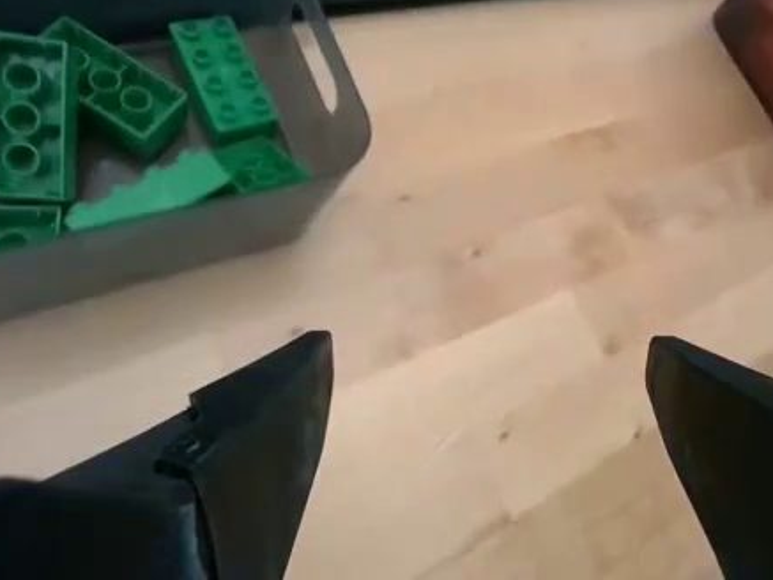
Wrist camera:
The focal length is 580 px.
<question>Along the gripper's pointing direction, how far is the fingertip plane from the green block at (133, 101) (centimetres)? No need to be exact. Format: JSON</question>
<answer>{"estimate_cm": 18}</answer>
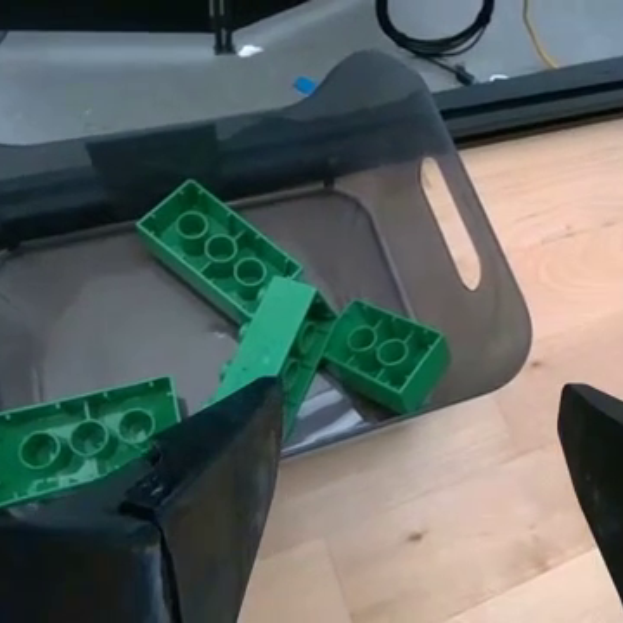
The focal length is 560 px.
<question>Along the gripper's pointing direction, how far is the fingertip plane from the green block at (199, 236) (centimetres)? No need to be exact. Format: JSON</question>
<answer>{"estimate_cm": 13}</answer>
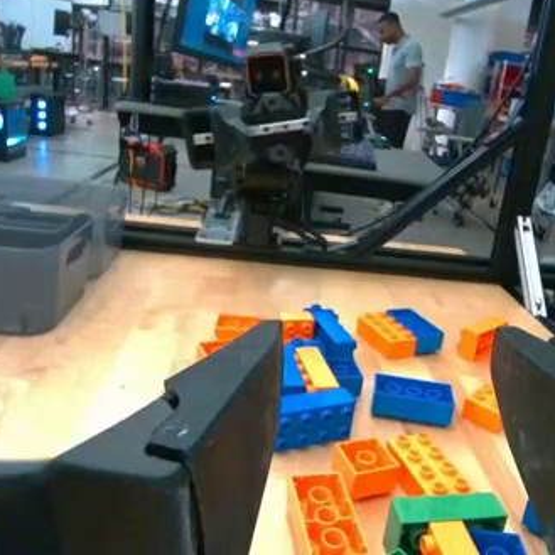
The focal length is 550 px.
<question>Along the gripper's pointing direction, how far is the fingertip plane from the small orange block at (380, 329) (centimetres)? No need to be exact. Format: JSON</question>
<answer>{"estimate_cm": 40}</answer>
